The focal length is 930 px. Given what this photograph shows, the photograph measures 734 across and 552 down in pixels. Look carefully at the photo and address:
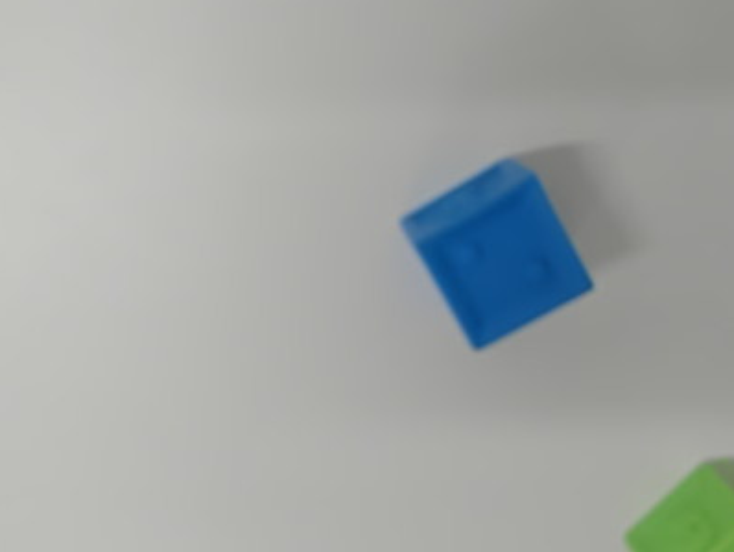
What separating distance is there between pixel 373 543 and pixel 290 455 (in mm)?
63

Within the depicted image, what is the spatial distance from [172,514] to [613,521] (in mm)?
216

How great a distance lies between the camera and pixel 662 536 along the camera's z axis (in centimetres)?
44.3

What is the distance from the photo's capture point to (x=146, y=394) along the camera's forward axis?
434 mm

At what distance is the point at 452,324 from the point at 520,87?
0.355ft

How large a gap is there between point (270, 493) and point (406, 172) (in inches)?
6.60

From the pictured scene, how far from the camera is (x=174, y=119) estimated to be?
16.08 inches

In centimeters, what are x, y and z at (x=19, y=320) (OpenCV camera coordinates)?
(-16.1, 2.0, 42.3)

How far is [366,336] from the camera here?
0.435m

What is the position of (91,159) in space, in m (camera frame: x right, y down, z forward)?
(-0.122, -0.051, 0.410)

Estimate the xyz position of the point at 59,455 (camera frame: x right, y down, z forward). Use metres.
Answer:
(-0.148, 0.086, 0.438)

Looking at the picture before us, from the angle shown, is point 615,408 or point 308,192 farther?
point 615,408

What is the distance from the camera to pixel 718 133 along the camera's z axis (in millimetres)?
424

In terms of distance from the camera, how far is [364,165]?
41.8 centimetres

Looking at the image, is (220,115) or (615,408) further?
(615,408)

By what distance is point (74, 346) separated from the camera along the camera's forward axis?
42.7 centimetres

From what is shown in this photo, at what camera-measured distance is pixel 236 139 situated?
1.351ft

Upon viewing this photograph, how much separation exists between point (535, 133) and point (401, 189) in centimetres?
6.3

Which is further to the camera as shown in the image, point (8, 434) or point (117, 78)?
point (8, 434)

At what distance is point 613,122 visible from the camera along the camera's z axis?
42.0 cm

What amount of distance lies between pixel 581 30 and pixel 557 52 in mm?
13
